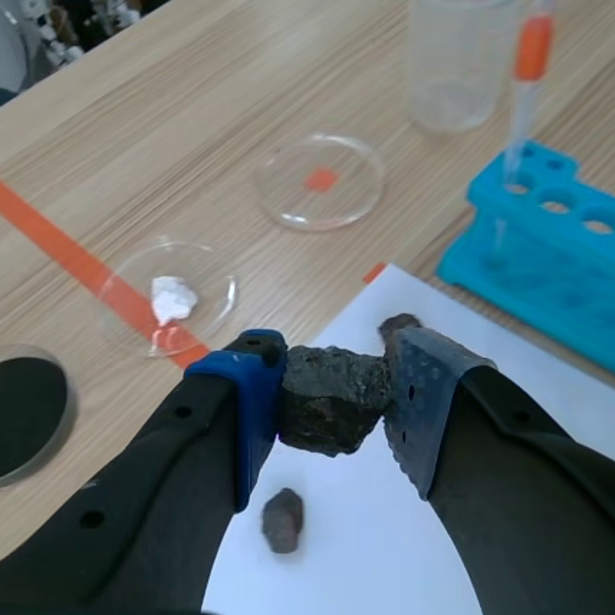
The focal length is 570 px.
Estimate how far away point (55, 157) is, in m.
0.451
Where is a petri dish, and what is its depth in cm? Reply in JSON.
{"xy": [319, 183], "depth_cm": 39.9}
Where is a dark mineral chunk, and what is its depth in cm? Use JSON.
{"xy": [282, 516], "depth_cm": 25.7}
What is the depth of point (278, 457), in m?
0.294
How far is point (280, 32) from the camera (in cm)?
51.3
